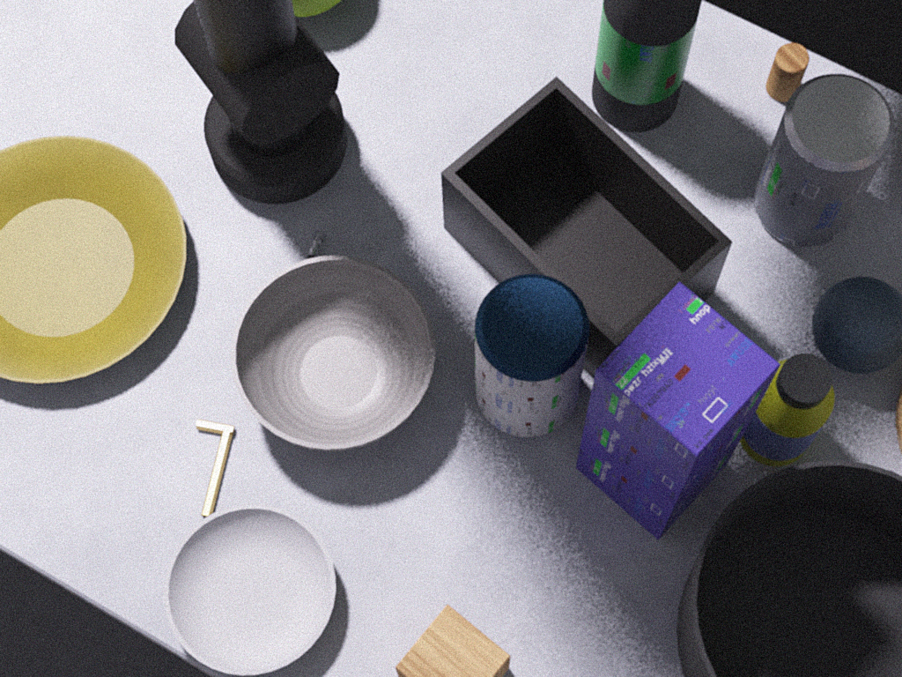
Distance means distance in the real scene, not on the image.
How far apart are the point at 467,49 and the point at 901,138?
0.995 ft

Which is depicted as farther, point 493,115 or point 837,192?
point 493,115

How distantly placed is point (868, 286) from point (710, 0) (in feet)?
2.697

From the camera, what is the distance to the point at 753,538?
99.9cm

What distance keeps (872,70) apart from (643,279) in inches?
29.87

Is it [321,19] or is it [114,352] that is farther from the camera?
[321,19]

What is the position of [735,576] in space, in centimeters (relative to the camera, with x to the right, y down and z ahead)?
(17.5, 14.7, 99.1)

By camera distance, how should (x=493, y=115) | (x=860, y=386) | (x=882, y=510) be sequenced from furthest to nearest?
1. (x=493, y=115)
2. (x=860, y=386)
3. (x=882, y=510)

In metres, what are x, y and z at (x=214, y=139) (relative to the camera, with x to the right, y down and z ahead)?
(-0.156, -0.131, 1.065)

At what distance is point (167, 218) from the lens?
1.063 meters

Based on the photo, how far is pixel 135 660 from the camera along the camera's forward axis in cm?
182.8

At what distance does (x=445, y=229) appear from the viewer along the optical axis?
107.7 cm

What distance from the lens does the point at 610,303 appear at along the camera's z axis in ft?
3.460

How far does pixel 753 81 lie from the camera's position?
3.647 ft

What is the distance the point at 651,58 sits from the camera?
1.005 m

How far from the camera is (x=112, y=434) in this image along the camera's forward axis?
1034mm

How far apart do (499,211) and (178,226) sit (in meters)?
0.213

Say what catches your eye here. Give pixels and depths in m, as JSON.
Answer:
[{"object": "can", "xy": [823, 159], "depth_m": 0.956}, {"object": "bottle", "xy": [790, 412], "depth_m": 0.937}]
